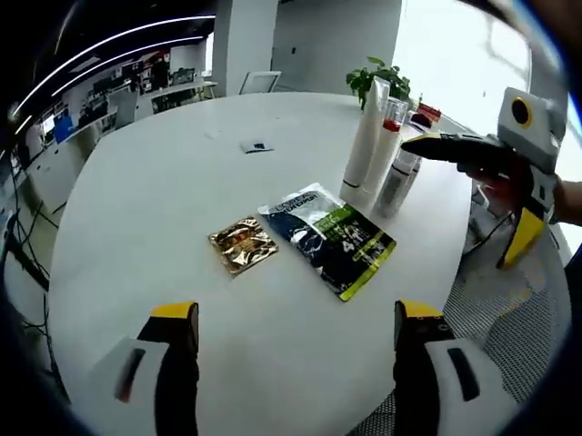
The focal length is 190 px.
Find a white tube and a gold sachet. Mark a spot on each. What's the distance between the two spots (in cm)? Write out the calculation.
White tube: pixel (366, 127), depth: about 20.4 cm
Gold sachet: pixel (241, 243), depth: about 21.5 cm
Gap in the image plane: about 20.5 cm
Depth gap = 21.5 - 20.4 = 1.1 cm
Distance = sqrt(gap in the image plane^2 + depth gap^2) = sqrt(20.5^2 + 1.1^2) = 20.5 cm
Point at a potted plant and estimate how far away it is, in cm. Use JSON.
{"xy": [360, 82], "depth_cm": 78.6}
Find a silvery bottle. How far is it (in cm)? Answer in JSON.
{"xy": [395, 183], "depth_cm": 23.4}
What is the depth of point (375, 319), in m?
0.165
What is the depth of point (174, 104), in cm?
227.5
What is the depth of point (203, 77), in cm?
353.1
